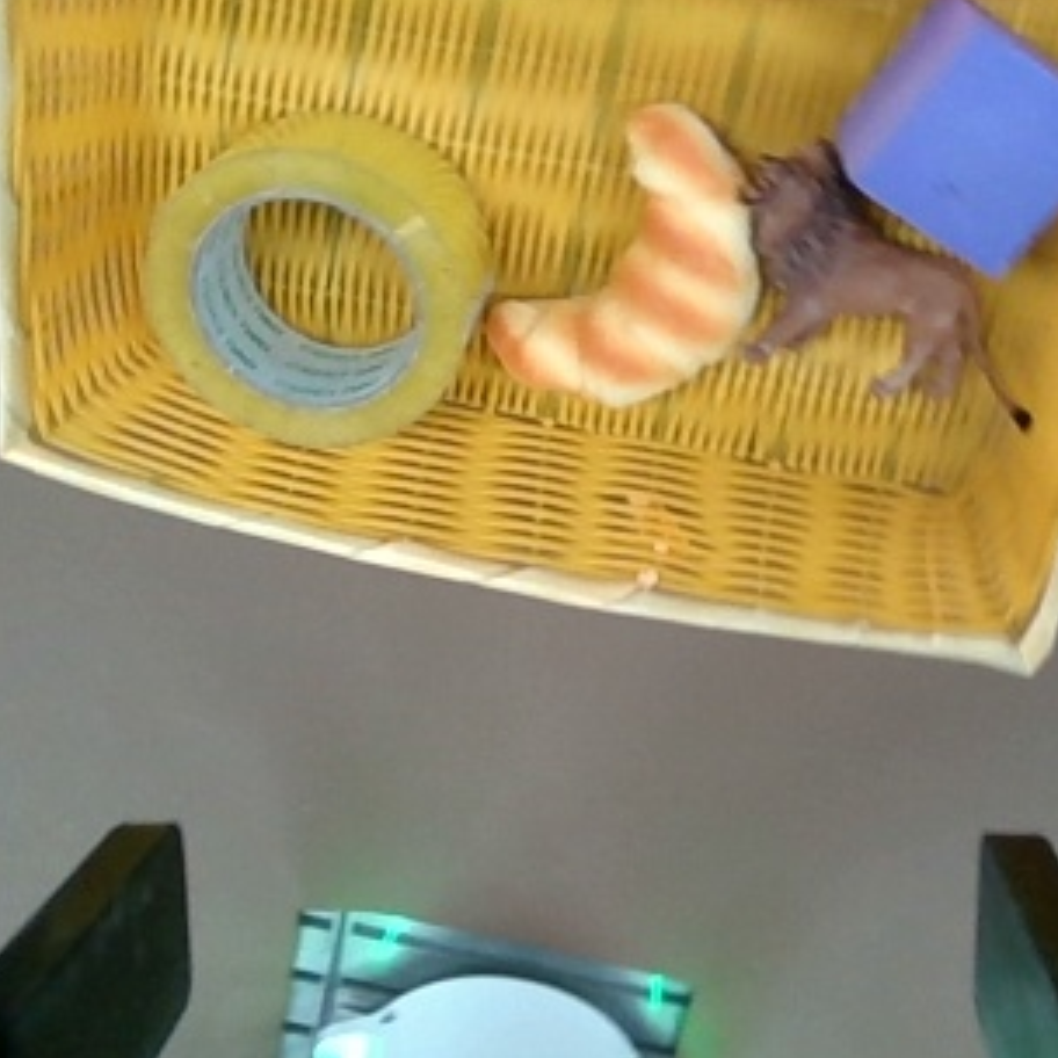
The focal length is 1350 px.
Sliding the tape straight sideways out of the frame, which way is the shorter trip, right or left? left
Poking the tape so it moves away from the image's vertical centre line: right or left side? right
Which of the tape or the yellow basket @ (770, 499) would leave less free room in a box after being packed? the yellow basket
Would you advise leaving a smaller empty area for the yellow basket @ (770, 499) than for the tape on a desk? no
